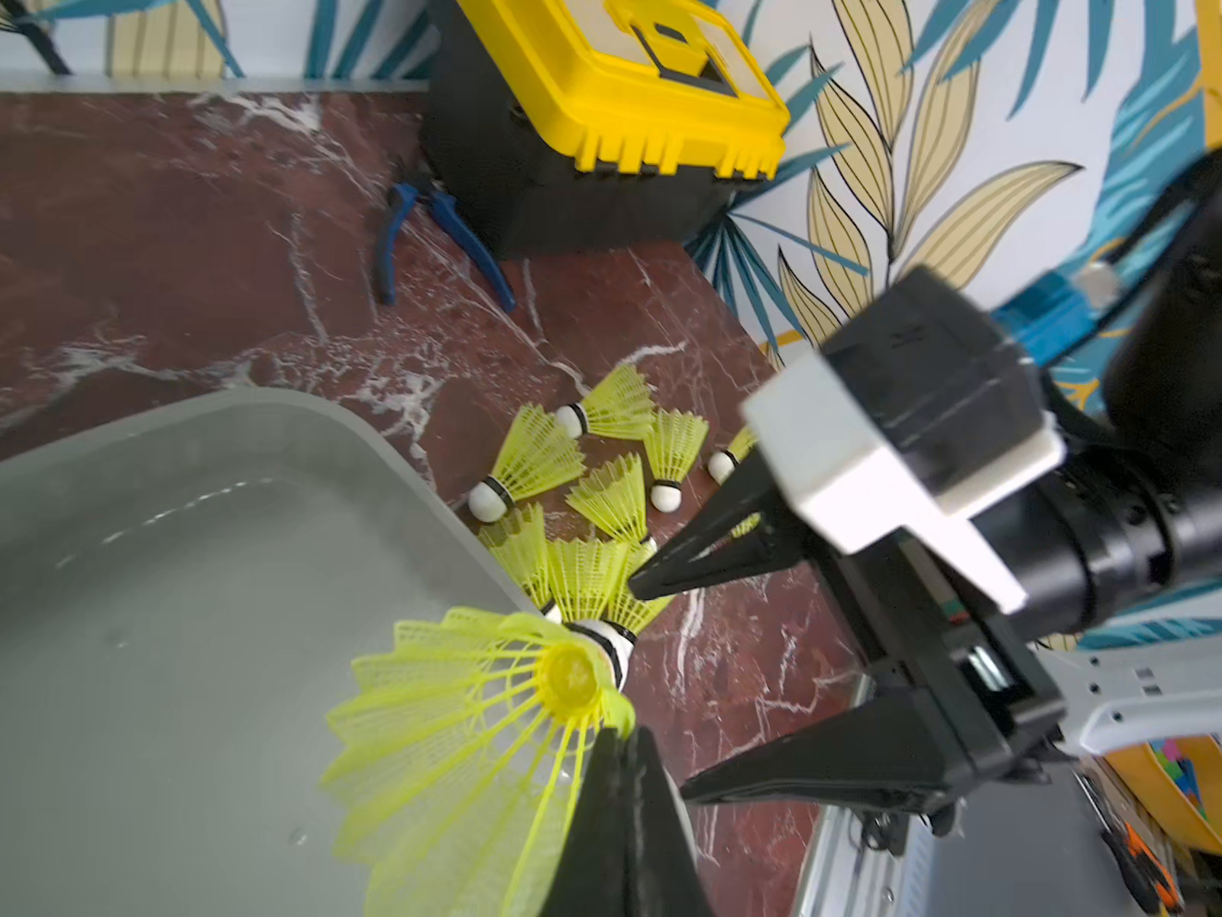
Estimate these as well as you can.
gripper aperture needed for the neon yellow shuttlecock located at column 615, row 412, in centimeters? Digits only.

6.2

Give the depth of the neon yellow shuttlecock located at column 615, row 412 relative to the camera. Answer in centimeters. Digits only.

42.5

